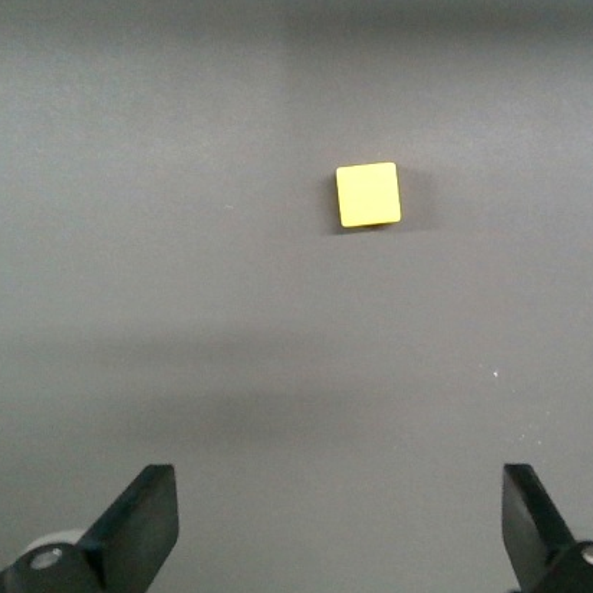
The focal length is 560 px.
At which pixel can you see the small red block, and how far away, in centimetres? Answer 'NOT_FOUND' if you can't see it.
NOT_FOUND

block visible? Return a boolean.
True

